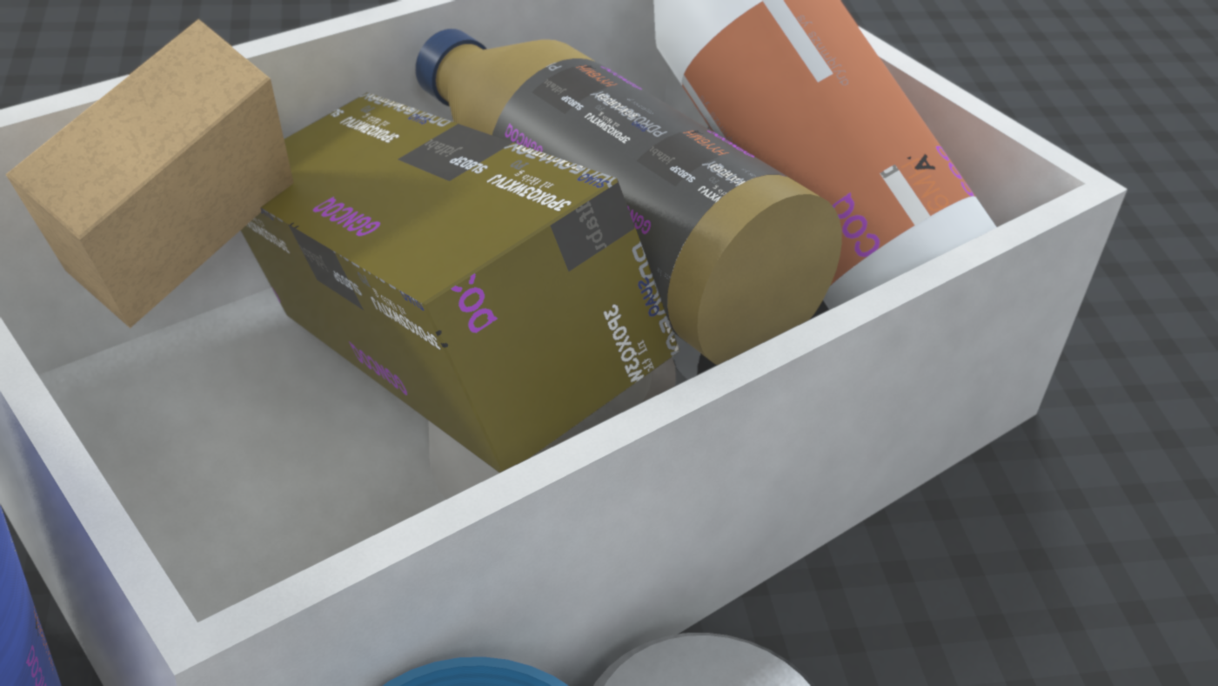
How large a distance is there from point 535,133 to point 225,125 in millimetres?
108

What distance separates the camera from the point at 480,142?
1.590 ft

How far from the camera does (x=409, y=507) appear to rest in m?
0.520

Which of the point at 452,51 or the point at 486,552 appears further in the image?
the point at 452,51

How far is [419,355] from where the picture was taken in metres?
0.433

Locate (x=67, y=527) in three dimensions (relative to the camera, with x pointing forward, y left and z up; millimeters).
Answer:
(380, 152, -52)

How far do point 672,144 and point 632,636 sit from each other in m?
0.170

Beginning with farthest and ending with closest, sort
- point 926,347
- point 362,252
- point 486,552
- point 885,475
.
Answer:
point 885,475, point 926,347, point 362,252, point 486,552

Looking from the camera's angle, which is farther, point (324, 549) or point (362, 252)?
point (324, 549)

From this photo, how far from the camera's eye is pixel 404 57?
0.581m

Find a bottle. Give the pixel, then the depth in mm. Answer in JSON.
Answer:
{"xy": [674, 177], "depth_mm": 447}

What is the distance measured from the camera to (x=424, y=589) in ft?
1.210

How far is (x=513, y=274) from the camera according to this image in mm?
411

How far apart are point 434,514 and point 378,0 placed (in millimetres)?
529

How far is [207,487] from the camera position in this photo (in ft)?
1.705

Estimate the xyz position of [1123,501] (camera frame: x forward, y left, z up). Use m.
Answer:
(0.556, -0.212, -0.065)

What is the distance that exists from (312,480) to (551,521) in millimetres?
169

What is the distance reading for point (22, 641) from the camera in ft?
1.117
